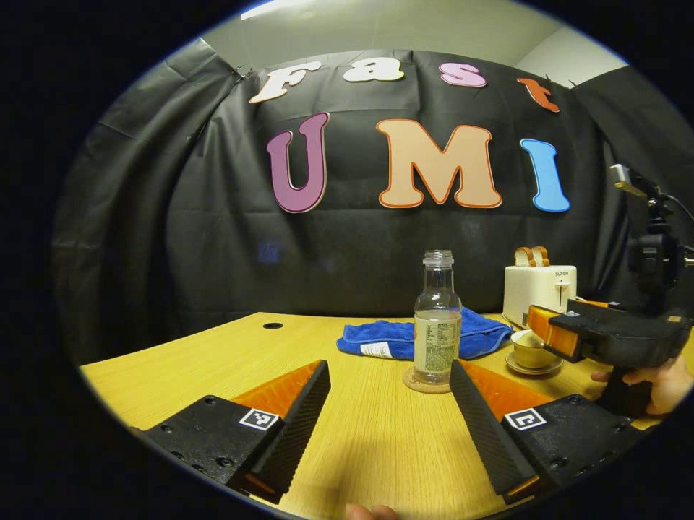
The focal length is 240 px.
### Please report the distance between the lens and the point at (x=223, y=146).
Options: 53.9cm | 78.0cm | 37.3cm | 25.8cm
78.0cm

### Please report the distance between the lens and the point at (x=278, y=235).
Options: 73.3cm | 44.7cm
73.3cm

### Please report the distance between the lens and the point at (x=439, y=339).
Options: 26.4cm | 5.0cm | 8.7cm | 15.1cm
26.4cm

### Please report the distance between the lens and the point at (x=220, y=219).
Options: 162.3cm | 77.2cm
77.2cm

### Please report the distance between the lens and the point at (x=210, y=308).
Options: 50.3cm | 77.5cm | 32.6cm
77.5cm

### Please report the distance between the lens and the point at (x=512, y=232).
Options: 56.4cm | 90.9cm
56.4cm

### What's the depth to the point at (x=504, y=139)?
Options: 54.6cm | 185.8cm | 100.7cm | 342.7cm
54.6cm

